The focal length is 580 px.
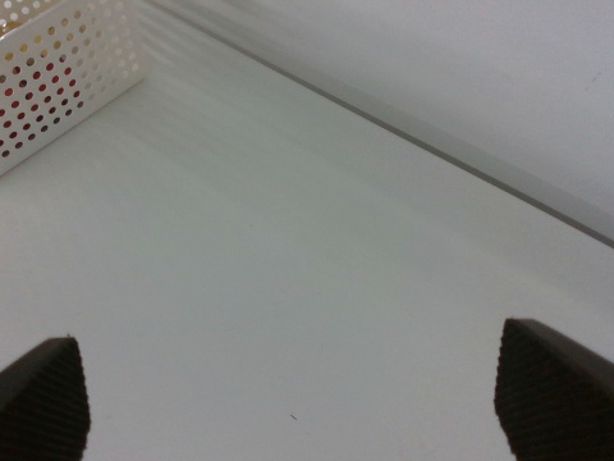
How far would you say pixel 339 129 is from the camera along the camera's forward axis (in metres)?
0.620

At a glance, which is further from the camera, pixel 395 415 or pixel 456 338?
pixel 456 338

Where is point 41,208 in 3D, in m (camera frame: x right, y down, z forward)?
(-0.259, -0.022, 0.548)

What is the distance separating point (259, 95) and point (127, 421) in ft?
1.222

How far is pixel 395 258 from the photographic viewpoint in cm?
53.8

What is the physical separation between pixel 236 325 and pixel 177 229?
4.49 inches

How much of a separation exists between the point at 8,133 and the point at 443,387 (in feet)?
1.555

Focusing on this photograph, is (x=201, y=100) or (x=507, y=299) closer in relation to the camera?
(x=507, y=299)

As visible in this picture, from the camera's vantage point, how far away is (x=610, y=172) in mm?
544

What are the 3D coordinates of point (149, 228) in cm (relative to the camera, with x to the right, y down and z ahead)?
(-14.9, -0.2, 53.6)

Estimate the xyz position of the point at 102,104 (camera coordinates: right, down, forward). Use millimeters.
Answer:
(-226, -140, 629)

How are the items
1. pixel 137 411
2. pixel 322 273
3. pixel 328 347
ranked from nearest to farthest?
pixel 137 411, pixel 328 347, pixel 322 273

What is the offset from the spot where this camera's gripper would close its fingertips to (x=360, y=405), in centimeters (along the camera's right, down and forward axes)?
(4.3, 10.4, 33.9)

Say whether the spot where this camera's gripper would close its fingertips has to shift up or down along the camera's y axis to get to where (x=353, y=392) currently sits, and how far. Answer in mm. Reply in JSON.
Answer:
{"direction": "down", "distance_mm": 96}

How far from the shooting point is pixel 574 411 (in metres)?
0.095

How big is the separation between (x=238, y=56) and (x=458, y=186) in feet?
0.971

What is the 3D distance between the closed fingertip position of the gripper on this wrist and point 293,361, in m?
0.362

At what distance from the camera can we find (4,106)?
543 mm

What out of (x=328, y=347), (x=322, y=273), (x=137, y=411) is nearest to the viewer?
(x=137, y=411)

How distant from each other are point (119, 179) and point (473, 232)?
349 mm

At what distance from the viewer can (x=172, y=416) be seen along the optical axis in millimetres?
442

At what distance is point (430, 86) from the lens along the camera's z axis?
23.95 inches

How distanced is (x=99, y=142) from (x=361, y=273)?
30.5cm

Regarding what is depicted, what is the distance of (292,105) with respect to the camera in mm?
636

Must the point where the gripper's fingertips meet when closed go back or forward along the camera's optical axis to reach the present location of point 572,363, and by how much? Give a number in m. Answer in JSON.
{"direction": "back", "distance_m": 0.022}

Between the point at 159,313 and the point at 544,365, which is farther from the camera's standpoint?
the point at 159,313

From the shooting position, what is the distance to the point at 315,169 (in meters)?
0.587
